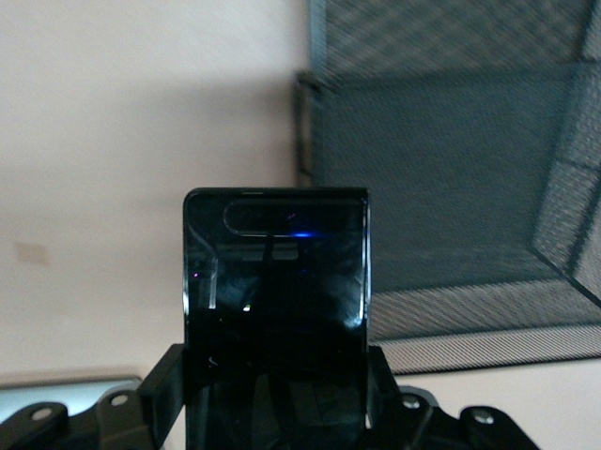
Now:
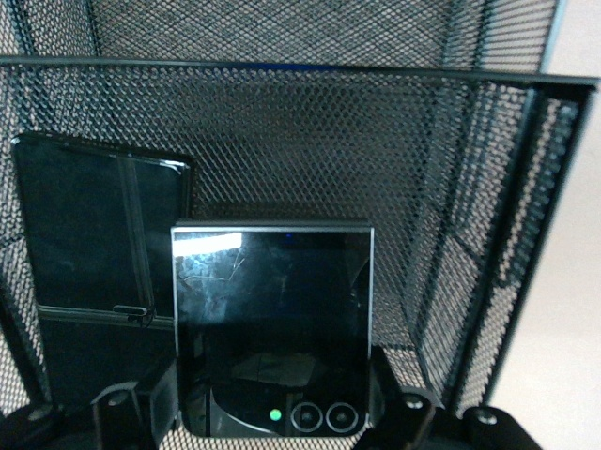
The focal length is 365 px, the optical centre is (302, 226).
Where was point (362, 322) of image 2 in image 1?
moved
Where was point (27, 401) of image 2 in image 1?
hidden
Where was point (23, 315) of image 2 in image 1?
hidden
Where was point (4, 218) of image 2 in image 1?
hidden
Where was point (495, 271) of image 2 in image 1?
out of view
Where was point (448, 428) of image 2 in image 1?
on the gripper
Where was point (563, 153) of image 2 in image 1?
out of view
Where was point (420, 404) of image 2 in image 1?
on the gripper
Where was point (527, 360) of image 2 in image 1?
out of view
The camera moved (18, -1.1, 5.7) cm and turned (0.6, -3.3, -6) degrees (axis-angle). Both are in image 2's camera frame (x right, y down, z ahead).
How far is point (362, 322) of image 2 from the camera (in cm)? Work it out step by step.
In image 1: it moved, so can't triangulate
Depth by eye ~ 13.7 cm
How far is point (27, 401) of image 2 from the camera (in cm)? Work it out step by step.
In image 1: hidden, so can't triangulate
Depth by eye ~ 20.5 cm
